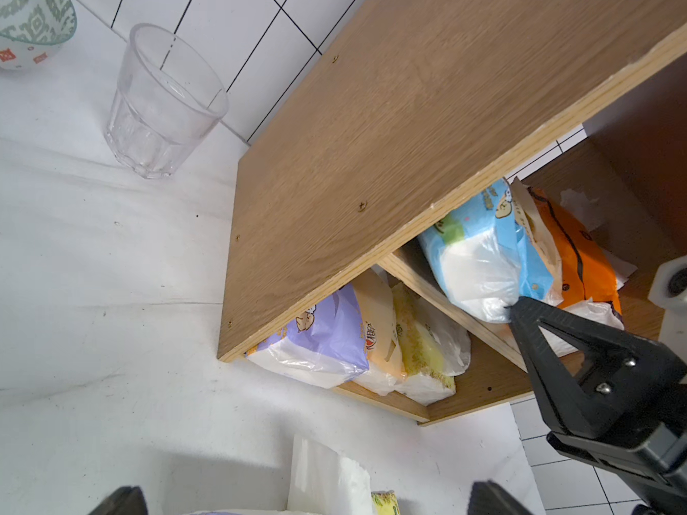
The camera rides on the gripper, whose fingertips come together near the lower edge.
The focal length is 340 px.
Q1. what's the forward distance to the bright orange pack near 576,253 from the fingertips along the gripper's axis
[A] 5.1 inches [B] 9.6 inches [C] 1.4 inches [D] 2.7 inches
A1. B

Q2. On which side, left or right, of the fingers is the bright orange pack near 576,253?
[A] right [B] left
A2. A

